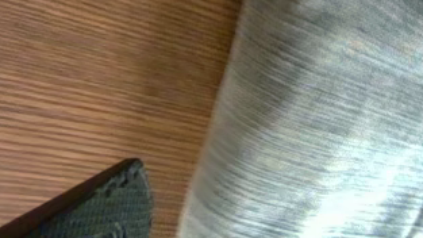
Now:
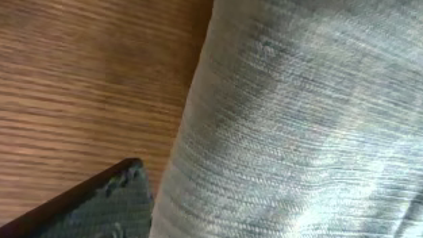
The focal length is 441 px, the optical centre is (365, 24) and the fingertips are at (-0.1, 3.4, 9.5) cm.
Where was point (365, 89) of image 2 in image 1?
[376, 102]
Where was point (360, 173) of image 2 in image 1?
[371, 180]
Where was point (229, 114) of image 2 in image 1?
[251, 122]
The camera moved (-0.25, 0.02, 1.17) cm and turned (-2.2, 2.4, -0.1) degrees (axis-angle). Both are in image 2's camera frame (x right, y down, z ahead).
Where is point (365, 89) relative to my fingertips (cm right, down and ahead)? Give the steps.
In image 1: (376, 102)
Lens distortion: small
Without the rotation = (376, 102) rotated by (2.2, -2.4, 0.1) degrees = (357, 85)
Shift in x = 357 - 365 = -8 px, too small to triangulate
Estimated depth ≈ 11.8 cm
Right of the camera = (x - centre x) × depth / focal length = (365 - 365) × 11.8 / 441 = 0.0 cm
Down from the camera = (y - centre y) × depth / focal length = (89 - 24) × 11.8 / 441 = 1.7 cm
From the fingertips = (right, down, depth) - fingertips = (0.0, 1.7, 11.8) - (-0.1, 3.4, 9.5) = (0.1, -1.7, 2.3) cm
Between the fingers? no
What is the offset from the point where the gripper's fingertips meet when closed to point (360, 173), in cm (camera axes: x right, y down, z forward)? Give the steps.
In image 1: (371, 180)
Lens distortion: small, but the point shifts too little to triangulate reliably
Estimated depth ≈ 12.7 cm
Right of the camera = (x - centre x) × depth / focal length = (360 - 365) × 12.7 / 441 = -0.1 cm
Down from the camera = (y - centre y) × depth / focal length = (173 - 24) × 12.7 / 441 = 4.3 cm
From the fingertips = (right, down, depth) - fingertips = (-0.1, 4.3, 12.7) - (-0.1, 3.4, 9.5) = (0.0, 0.9, 3.2) cm
Between the fingers? no
